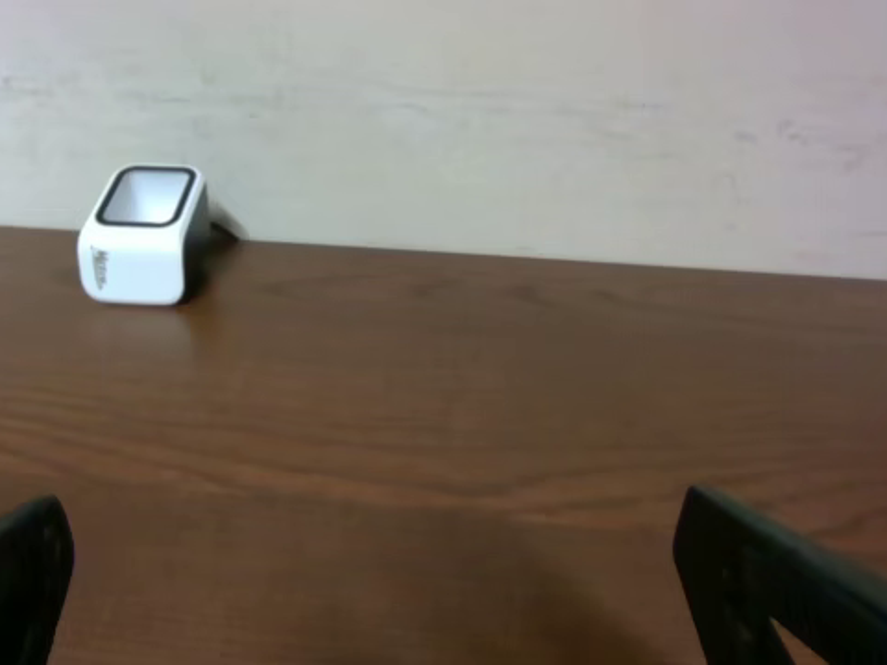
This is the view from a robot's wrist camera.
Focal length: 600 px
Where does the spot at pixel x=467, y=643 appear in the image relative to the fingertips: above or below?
below

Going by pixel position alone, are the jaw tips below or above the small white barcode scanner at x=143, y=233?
below

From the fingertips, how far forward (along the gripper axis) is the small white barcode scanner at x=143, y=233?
39.1 cm

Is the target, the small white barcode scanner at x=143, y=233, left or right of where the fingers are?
left

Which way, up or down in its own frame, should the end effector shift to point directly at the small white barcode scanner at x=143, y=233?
down

